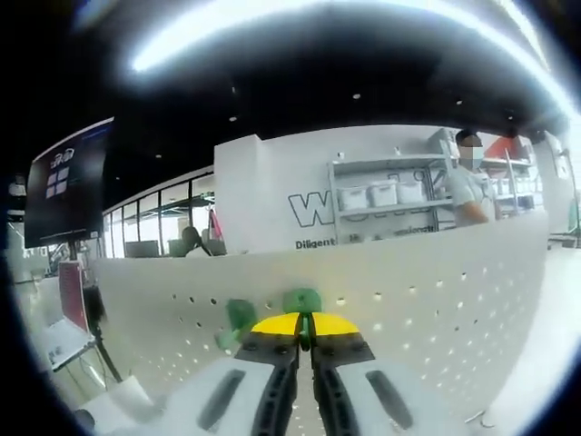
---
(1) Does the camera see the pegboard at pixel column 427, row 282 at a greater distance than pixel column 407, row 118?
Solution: no
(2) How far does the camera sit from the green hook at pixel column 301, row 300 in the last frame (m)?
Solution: 0.12 m
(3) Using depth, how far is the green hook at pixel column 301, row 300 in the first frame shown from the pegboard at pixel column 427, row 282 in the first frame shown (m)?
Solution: 0.09 m
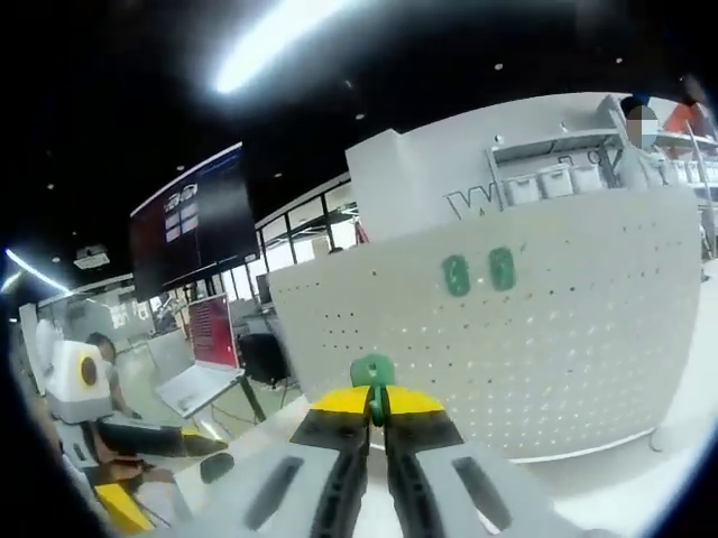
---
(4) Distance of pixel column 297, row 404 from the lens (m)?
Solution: 0.59 m
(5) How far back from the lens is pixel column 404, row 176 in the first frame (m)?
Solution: 2.42 m
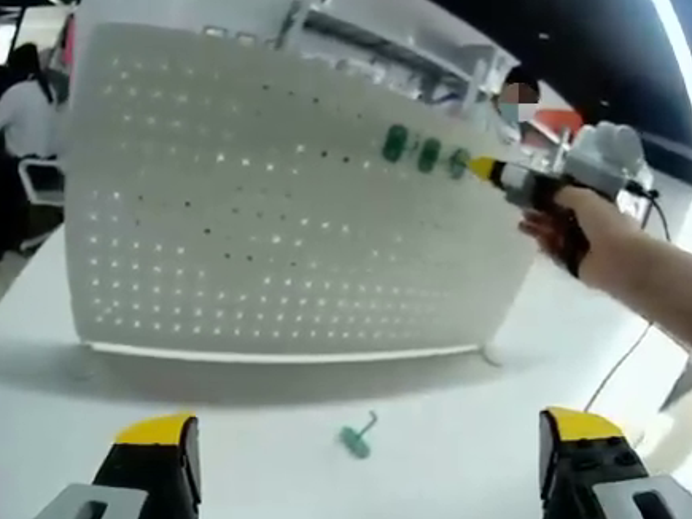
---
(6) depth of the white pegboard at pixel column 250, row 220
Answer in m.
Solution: 0.35 m
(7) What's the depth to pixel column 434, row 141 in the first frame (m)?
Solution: 2.17 m
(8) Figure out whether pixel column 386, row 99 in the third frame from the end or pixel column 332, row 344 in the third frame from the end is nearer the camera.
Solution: pixel column 332, row 344 in the third frame from the end
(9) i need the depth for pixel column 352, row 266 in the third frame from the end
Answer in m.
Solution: 0.12 m
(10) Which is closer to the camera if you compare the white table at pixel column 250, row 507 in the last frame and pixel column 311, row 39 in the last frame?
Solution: the white table at pixel column 250, row 507 in the last frame
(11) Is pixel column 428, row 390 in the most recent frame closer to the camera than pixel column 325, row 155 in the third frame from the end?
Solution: yes
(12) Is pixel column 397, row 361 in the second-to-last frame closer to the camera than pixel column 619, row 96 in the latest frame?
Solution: yes
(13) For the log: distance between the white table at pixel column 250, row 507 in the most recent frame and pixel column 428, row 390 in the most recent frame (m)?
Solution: 0.32 m
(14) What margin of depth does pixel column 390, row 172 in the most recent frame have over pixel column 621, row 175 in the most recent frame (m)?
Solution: 0.16 m
